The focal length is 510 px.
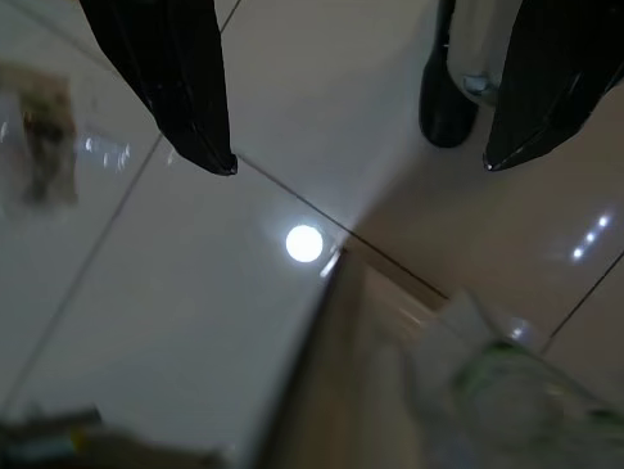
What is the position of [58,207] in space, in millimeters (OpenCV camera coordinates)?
(-355, -38, 709)

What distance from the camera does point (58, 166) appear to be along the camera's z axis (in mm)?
691

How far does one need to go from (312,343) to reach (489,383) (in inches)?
4.44

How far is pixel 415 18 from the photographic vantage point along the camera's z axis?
0.60 metres

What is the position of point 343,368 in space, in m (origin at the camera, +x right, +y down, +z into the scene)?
(0.018, 0.078, 0.297)

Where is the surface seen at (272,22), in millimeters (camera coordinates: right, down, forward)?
(-49, -262, 621)

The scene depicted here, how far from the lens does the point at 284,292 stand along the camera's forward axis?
0.69 m

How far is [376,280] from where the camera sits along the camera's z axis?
557 mm

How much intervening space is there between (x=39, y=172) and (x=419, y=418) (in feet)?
1.97

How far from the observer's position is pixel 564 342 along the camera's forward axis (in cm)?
68.6

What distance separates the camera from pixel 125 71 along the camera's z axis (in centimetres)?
7.6

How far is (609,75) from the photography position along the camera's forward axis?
0.08 m

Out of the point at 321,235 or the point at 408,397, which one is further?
the point at 321,235

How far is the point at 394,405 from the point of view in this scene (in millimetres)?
259

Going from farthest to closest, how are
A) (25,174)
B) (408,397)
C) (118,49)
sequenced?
(25,174), (408,397), (118,49)

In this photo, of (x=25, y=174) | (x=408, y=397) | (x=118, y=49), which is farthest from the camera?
(x=25, y=174)

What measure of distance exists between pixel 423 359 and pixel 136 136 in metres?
0.53

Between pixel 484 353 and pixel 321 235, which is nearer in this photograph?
pixel 484 353

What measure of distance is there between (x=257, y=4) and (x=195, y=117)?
59.5 cm

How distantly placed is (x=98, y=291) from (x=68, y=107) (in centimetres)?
25.8

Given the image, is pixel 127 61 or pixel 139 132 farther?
pixel 139 132

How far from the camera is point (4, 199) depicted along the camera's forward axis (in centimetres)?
63.9

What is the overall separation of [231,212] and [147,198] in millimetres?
119
